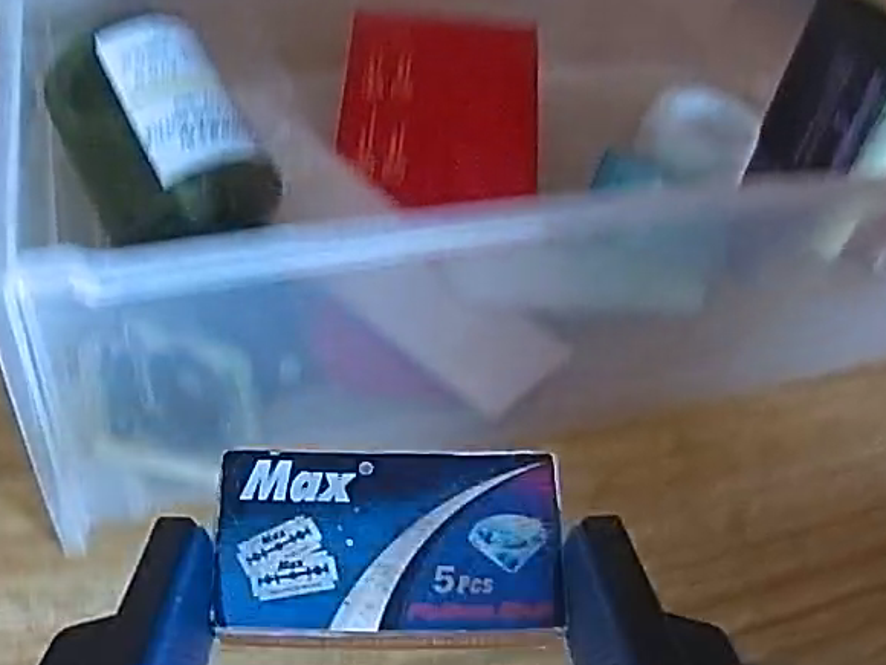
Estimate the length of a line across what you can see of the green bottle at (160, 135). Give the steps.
Actual span ≈ 3.9 cm
Edge pixels: (79, 175), (232, 101)
Apparent span = √((232 − 79)² + (175 − 101)²) = 170 px
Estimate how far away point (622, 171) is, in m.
0.235
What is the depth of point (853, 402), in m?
0.233
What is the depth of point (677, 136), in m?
0.256
